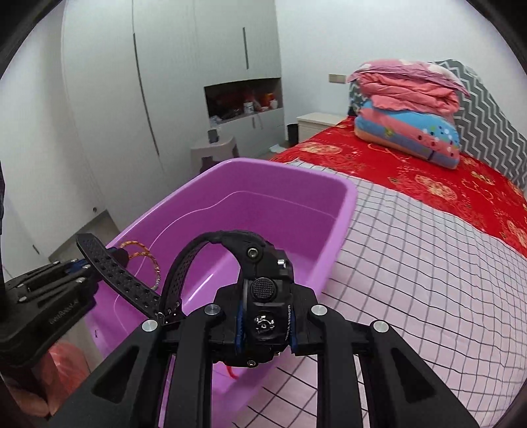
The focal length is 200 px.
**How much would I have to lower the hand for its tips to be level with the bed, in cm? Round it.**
The drop is 21 centimeters.

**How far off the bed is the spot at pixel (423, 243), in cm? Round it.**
Its height is 0 centimeters.

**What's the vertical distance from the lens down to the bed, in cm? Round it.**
The camera is at 33 centimeters.

